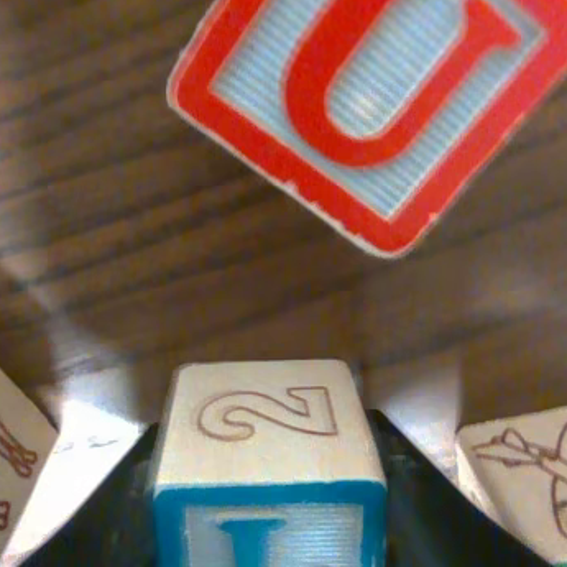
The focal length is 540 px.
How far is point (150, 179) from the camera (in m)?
0.085
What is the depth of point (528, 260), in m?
0.090
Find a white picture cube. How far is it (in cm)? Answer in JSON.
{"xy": [267, 475], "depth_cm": 7.0}
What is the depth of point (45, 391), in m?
0.098
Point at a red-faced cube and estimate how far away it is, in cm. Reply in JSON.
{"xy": [362, 79], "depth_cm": 5.1}
